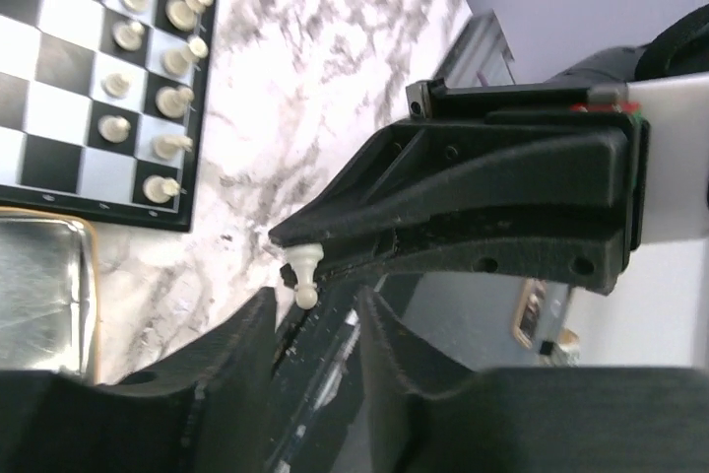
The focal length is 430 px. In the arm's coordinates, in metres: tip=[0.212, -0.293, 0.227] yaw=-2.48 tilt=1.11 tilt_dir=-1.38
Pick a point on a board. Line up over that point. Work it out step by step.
Board: pixel (19, 56)
Spot straight below the gripper: (125, 279)
Error right in the picture ≈ -0.069 m
Error up in the picture ≈ 0.132 m
Picture right, in the arm's axes = (cos(yaw), sin(yaw)) = (cos(-2.48), sin(-2.48)) = (-0.789, -0.614)
Picture up, in the arm's axes = (-sin(yaw), cos(yaw)) = (0.614, -0.789)
Move = error right · picture right + error up · picture up = -0.069 · (-0.789, -0.614) + 0.132 · (0.614, -0.789) = (0.135, -0.062) m
Target = tip + move = (0.212, -0.293) + (0.135, -0.062) = (0.347, -0.355) m
Length of the move = √(0.135² + (-0.062)²) = 0.149 m
Already lined up (within 0.02 m)? 0.149 ≥ 0.02, so no
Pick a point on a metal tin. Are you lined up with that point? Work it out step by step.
Metal tin: pixel (7, 260)
Spot straight below the gripper: (125, 279)
Error right in the picture ≈ -0.069 m
Error up in the picture ≈ 0.013 m
Picture right, in the arm's axes = (cos(yaw), sin(yaw)) = (cos(-2.48), sin(-2.48)) = (-0.789, -0.614)
Picture up, in the arm's axes = (-sin(yaw), cos(yaw)) = (0.614, -0.789)
Move = error right · picture right + error up · picture up = -0.069 · (-0.789, -0.614) + 0.013 · (0.614, -0.789) = (0.062, 0.032) m
Target = tip + move = (0.212, -0.293) + (0.062, 0.032) = (0.274, -0.261) m
Length of the move = √(0.062² + 0.032²) = 0.070 m
Lined up (within 0.02 m)? 0.070 ≥ 0.02, so no
